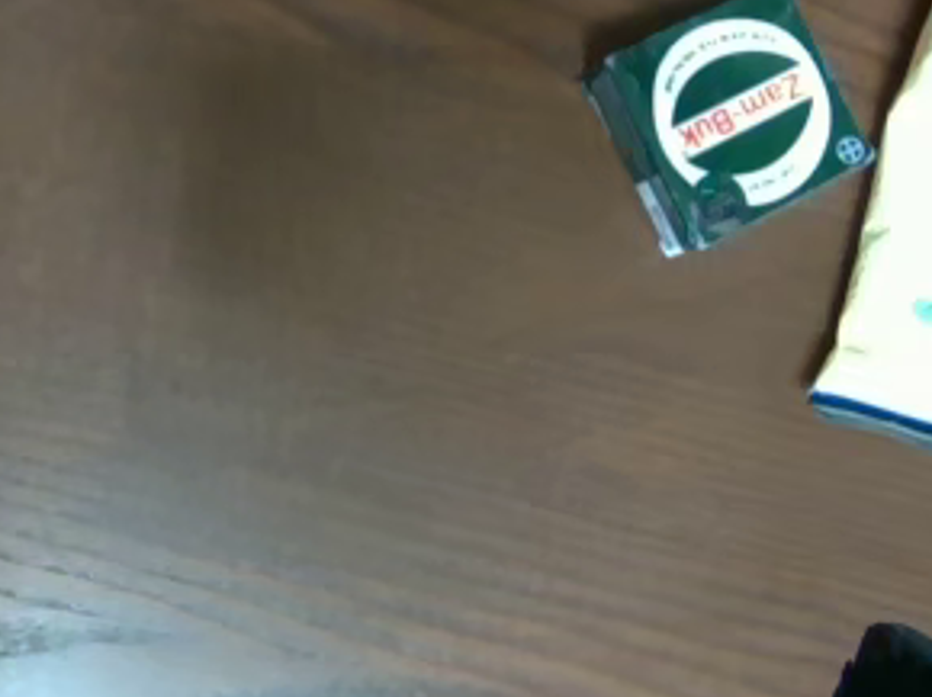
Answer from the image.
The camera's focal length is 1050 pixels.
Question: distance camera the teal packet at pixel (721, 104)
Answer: It's 12 inches away.

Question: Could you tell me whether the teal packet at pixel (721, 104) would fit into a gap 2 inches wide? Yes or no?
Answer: no

